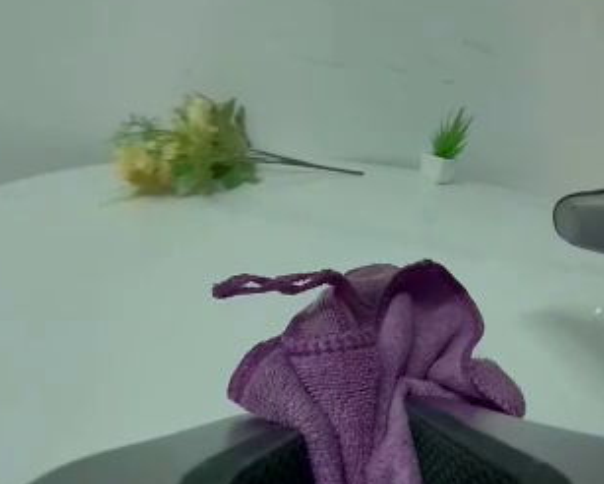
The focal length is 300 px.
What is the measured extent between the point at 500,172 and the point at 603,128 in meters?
0.448

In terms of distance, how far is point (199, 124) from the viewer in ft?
1.129

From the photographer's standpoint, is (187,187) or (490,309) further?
(187,187)

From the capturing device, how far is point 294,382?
8.2 centimetres

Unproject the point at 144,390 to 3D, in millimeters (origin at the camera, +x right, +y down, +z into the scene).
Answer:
(-76, 68, 127)

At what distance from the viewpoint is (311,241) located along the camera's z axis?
26.0 centimetres

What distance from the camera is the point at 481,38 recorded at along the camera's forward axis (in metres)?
0.442

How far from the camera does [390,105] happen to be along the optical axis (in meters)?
0.490

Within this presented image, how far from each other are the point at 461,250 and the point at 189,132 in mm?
319

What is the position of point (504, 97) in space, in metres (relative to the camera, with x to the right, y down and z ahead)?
(0.417, -0.319, 0.505)

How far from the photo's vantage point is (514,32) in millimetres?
436

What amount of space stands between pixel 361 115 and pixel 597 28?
70.1 centimetres

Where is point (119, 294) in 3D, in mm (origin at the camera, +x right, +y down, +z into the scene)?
(-120, 32, 184)

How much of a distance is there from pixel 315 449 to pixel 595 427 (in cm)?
16.3

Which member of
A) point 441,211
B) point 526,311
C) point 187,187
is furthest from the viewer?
point 441,211

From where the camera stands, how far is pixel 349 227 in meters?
0.290

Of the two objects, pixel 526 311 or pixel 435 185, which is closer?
pixel 526 311

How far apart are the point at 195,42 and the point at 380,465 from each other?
0.520 meters

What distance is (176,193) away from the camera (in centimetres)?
32.1

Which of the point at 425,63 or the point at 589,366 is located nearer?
the point at 589,366

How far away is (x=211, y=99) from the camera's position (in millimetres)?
444

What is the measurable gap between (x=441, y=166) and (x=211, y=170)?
0.354m

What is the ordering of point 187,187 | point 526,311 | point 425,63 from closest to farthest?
point 526,311
point 187,187
point 425,63
